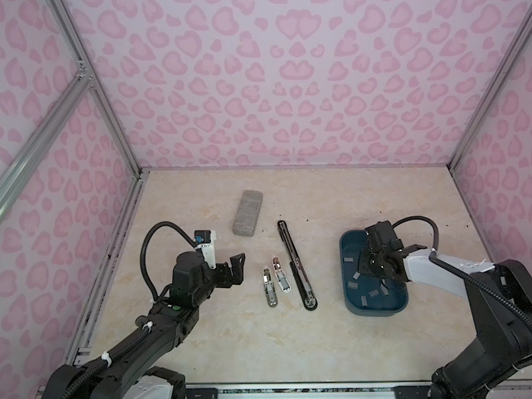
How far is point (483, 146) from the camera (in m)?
1.112
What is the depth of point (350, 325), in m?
0.873
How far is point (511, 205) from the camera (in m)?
0.993
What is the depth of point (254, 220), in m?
1.053
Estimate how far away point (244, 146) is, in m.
1.197
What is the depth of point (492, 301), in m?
0.475
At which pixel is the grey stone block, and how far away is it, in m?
(245, 219), 1.050 m
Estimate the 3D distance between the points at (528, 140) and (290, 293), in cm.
78.0
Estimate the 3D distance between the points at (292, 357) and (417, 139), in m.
0.839
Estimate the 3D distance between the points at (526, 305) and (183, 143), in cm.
105.1
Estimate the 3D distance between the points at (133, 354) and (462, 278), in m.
0.495
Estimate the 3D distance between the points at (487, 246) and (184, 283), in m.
0.951
